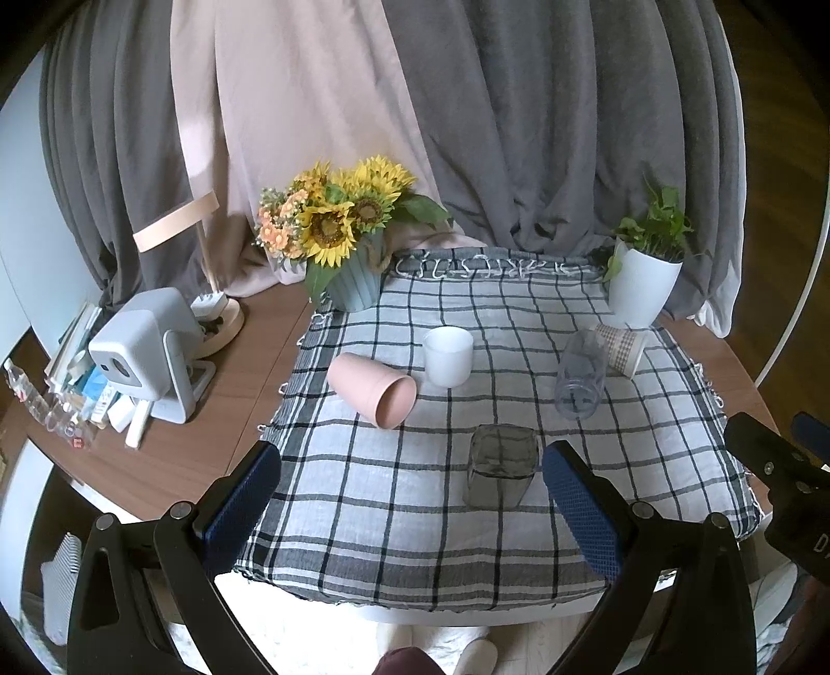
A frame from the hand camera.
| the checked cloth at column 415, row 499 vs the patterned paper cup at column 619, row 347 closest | checked cloth |
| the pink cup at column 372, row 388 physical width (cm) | 6.7 |
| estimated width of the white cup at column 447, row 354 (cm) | 6.3 |
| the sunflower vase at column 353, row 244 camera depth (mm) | 412 |
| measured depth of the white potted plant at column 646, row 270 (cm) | 41.5 |
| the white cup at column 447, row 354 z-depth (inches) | 15.4 |
